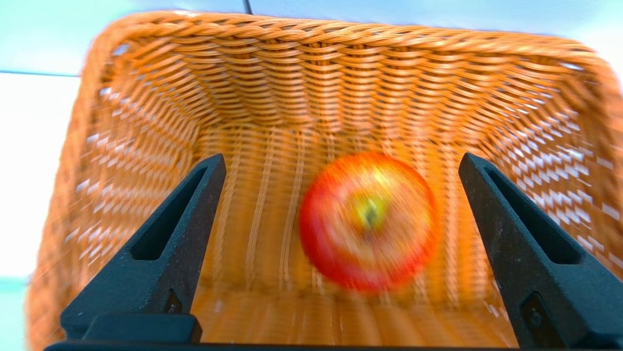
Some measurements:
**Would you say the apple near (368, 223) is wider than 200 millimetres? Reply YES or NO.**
NO.

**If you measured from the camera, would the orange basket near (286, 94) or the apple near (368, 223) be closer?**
apple

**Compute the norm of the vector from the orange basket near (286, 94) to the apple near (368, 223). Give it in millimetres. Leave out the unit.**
105

